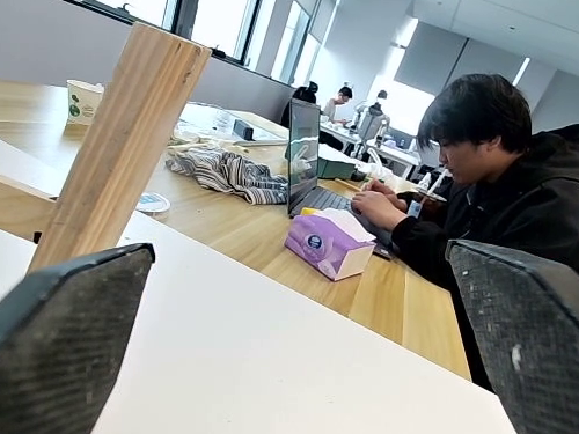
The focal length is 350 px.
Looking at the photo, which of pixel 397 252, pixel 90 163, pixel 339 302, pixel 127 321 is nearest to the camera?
pixel 127 321

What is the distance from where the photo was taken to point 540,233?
678mm

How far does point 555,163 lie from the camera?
0.758 m

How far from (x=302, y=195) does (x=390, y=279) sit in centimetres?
33.9

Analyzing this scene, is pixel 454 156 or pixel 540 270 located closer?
pixel 540 270

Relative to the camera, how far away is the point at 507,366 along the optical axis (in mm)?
71

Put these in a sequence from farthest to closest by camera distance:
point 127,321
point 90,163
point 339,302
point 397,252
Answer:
point 397,252, point 339,302, point 90,163, point 127,321

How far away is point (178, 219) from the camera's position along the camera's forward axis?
1.886 ft

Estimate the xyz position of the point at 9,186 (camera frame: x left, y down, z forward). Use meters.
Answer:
(0.162, -0.017, 0.210)

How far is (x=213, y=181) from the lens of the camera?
2.498 ft

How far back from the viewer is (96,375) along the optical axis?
0.237 ft

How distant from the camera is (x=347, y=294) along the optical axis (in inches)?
21.31

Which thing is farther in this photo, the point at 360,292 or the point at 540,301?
the point at 360,292

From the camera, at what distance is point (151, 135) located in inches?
7.15

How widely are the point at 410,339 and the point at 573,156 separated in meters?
0.599

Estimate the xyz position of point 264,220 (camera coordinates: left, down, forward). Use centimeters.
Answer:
(4.9, 0.7, 70.1)

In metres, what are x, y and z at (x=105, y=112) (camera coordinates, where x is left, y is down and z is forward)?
(0.087, -0.049, 0.173)

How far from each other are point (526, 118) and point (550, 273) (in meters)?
0.913

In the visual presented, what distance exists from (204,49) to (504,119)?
2.688 feet

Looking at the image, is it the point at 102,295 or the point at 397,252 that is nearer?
the point at 102,295

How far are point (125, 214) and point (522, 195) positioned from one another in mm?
817

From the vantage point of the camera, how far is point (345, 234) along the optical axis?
0.582 m

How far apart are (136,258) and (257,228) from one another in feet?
1.846
